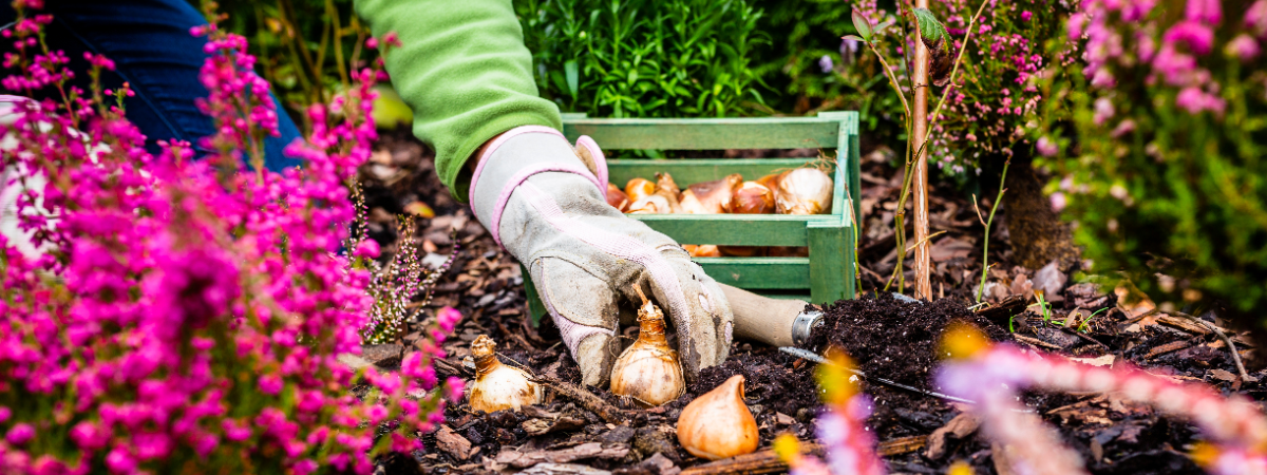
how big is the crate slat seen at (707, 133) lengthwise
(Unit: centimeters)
22.2 cm

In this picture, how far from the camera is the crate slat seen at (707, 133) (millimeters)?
751 mm

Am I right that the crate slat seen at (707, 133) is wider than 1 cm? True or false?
True

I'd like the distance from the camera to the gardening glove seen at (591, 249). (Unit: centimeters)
56.6 cm

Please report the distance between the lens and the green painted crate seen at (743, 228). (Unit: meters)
0.626 m

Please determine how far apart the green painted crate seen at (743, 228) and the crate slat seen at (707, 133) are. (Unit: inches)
5.8 in

